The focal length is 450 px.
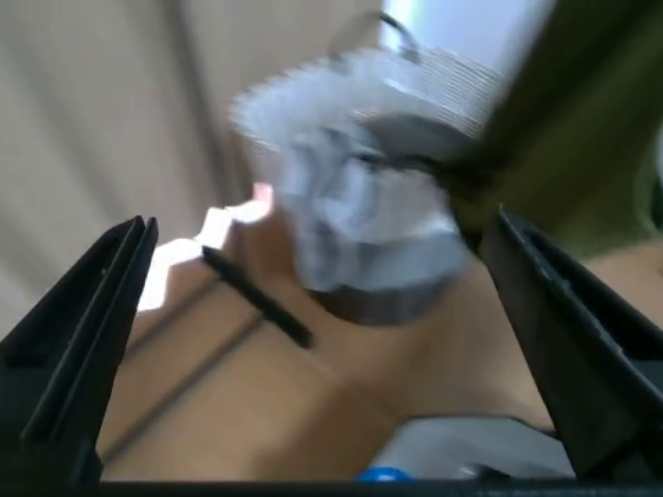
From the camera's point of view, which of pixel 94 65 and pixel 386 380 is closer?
pixel 94 65

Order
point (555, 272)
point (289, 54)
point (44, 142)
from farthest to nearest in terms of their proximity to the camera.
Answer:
point (289, 54)
point (44, 142)
point (555, 272)

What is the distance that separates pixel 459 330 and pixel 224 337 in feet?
1.691

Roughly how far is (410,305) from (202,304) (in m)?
0.474

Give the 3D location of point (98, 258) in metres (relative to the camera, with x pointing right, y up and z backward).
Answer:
(-0.089, -0.004, -0.163)

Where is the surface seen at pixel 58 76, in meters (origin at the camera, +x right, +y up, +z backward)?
(-0.426, 0.270, -0.657)

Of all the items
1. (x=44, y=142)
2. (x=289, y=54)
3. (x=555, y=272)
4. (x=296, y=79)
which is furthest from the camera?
(x=289, y=54)

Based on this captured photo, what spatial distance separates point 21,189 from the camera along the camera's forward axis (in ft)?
2.297

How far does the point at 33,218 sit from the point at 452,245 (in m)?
0.749

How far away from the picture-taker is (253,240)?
45.34 inches

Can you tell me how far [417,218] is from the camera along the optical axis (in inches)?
29.15

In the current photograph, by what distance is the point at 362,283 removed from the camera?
86.3cm

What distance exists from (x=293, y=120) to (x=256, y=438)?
0.626 m

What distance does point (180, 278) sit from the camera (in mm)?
1081

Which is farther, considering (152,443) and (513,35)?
(513,35)

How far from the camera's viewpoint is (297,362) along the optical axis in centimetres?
95.7

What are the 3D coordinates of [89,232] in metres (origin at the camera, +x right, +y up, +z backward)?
(-0.482, 0.032, -0.849)

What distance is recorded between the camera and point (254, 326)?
3.288ft

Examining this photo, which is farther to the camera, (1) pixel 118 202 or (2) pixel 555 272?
(1) pixel 118 202

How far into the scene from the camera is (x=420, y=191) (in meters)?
0.697

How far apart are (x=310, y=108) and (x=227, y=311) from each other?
0.488 m

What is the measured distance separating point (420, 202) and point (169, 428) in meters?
0.648

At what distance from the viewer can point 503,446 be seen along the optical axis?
2.085 ft
